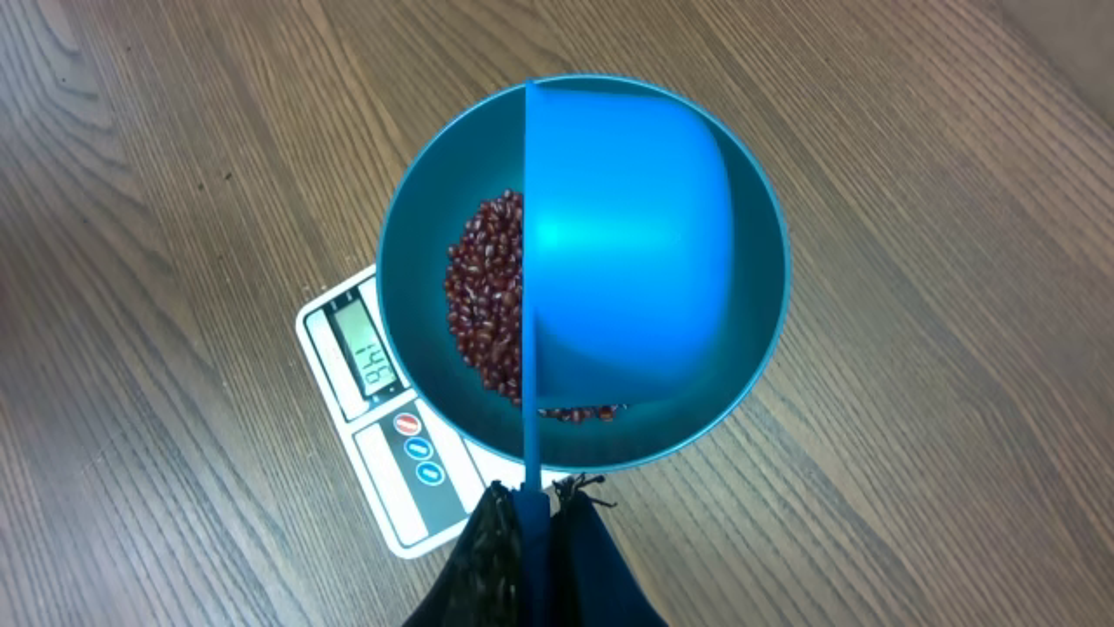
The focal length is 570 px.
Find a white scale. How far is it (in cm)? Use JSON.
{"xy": [423, 469], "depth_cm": 29.8}
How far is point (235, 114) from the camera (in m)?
0.372
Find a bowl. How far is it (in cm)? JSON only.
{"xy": [465, 166], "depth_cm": 26.7}
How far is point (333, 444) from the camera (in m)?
0.321
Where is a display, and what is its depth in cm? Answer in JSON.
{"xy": [373, 368], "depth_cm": 31.4}
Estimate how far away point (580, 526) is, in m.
0.075
